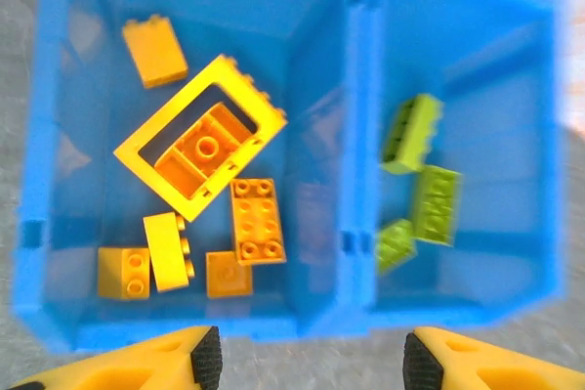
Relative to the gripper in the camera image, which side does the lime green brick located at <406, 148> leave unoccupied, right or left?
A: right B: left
B: left
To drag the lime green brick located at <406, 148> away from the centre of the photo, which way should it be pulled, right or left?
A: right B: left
A: right
